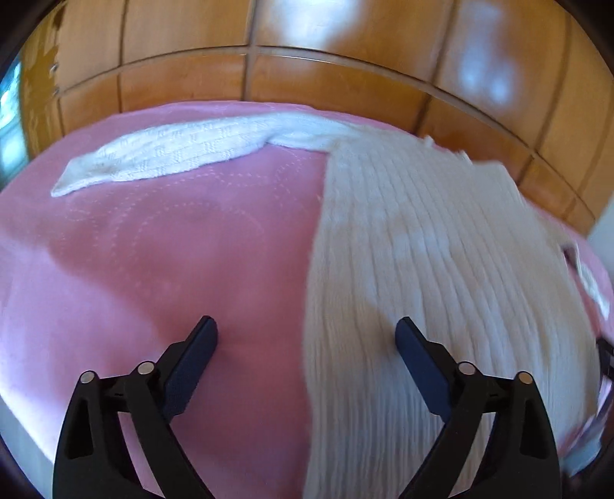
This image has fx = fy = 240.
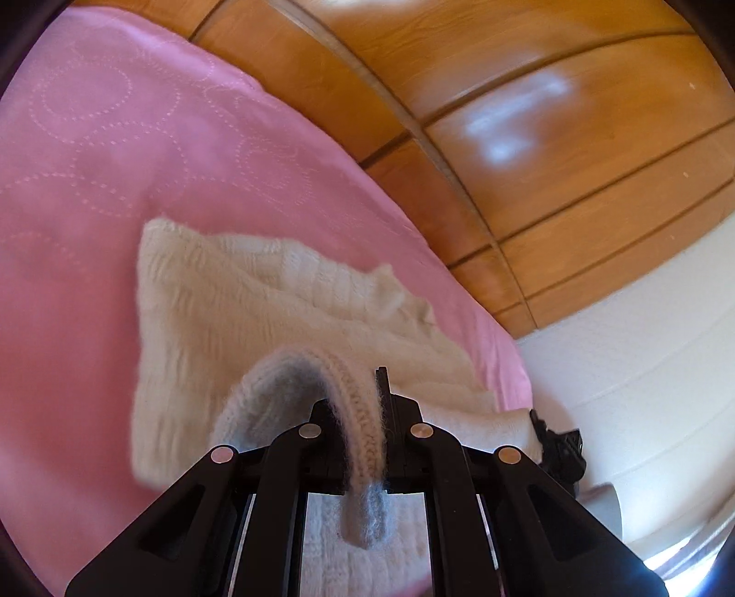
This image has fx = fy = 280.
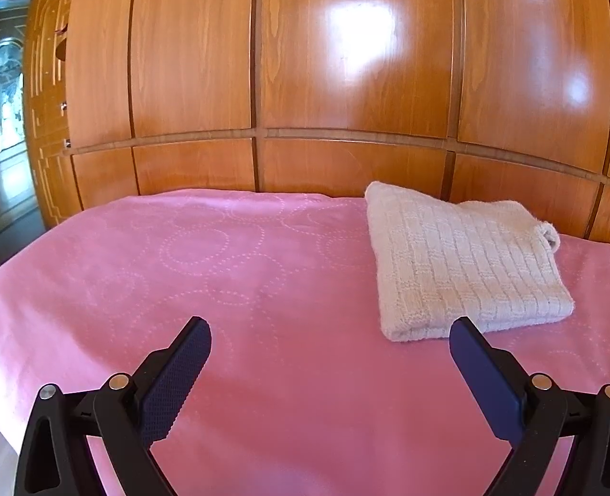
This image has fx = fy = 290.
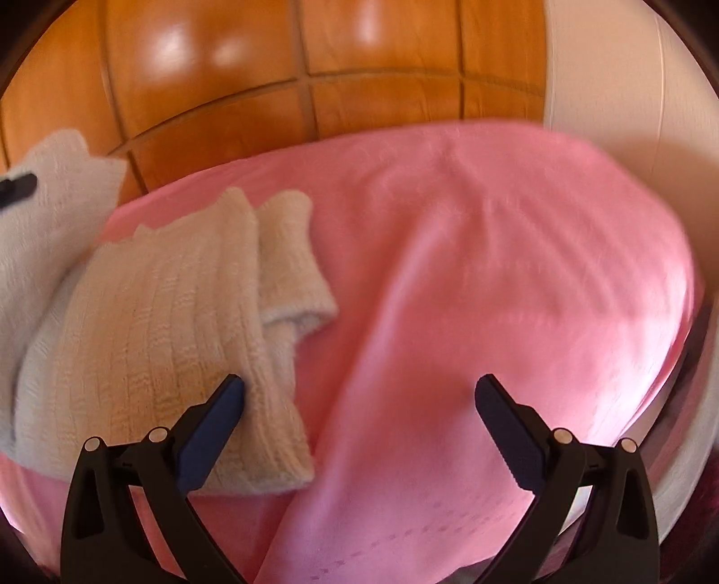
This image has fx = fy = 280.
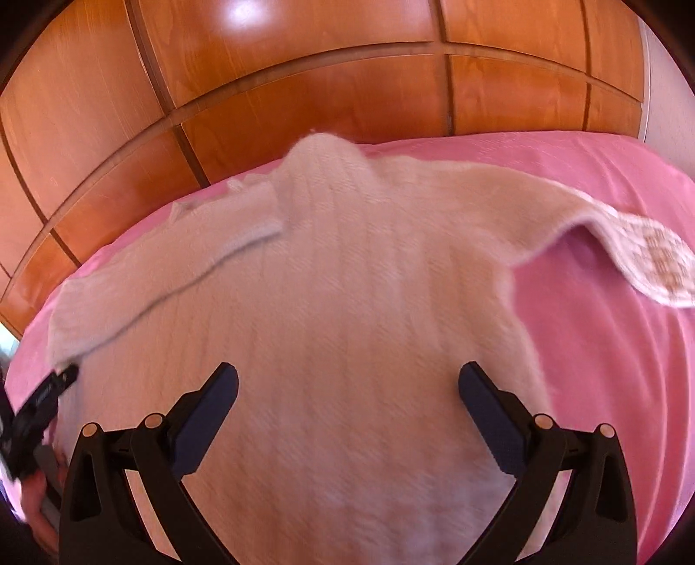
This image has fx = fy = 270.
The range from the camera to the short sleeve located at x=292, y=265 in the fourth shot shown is 17 cm.
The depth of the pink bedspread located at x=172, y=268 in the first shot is 13 cm.
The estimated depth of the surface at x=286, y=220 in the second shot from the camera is 25 cm.
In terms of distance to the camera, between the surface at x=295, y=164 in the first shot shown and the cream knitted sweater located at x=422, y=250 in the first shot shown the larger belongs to the surface at x=295, y=164 in the first shot shown.
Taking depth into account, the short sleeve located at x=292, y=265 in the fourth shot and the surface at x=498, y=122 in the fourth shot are 67 cm apart.
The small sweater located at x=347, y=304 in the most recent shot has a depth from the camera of 15 cm.
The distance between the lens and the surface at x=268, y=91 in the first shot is 42 cm.
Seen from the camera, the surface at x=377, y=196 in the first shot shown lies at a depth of 21 cm.
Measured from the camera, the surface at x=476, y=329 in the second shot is 67 cm away.
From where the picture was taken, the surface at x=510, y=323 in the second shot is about 110 cm away.
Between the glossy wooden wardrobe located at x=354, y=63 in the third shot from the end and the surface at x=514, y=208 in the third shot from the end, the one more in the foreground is the surface at x=514, y=208 in the third shot from the end.
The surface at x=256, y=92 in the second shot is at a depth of 28 cm.
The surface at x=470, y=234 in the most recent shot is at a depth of 16 cm.
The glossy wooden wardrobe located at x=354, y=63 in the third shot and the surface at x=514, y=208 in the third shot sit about 37 cm from each other.
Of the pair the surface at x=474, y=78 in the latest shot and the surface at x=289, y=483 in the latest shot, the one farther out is the surface at x=474, y=78 in the latest shot.
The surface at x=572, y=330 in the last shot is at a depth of 12 cm.
